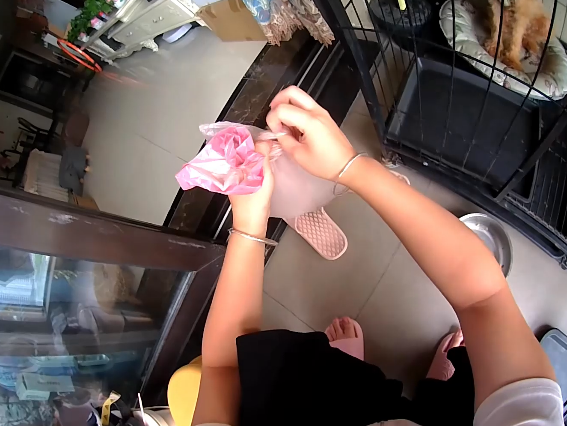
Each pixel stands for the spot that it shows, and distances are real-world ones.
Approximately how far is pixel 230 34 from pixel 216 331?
1.168 metres

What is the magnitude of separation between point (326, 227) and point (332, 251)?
0.063 meters

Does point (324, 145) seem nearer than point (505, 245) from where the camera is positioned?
Yes

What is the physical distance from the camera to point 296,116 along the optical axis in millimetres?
258

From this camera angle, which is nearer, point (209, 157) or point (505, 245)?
point (209, 157)

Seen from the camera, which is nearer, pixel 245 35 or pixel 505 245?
pixel 505 245

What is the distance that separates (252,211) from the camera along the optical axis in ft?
0.977

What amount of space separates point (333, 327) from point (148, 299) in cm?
74.3

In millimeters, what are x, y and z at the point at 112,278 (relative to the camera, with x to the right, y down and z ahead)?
(-630, 232, 802)

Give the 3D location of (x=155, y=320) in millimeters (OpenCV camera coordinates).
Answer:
(-490, 408, 863)

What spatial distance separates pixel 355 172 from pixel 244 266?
168mm

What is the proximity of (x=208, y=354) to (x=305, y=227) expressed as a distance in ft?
1.428

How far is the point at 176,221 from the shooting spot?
914 mm

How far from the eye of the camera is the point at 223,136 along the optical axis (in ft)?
0.953

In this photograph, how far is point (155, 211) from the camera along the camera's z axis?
98.6 cm

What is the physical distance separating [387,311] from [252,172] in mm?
508

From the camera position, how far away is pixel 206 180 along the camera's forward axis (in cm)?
29.5

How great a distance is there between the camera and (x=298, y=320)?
0.671 meters

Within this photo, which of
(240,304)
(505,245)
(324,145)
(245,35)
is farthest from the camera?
(245,35)

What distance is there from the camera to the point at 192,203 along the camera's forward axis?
2.913 ft

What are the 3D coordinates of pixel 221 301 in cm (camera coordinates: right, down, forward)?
(-7.7, 11.1, 31.1)

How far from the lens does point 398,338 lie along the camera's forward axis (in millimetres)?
547

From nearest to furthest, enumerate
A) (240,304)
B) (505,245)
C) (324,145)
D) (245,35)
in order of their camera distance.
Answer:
(324,145)
(240,304)
(505,245)
(245,35)
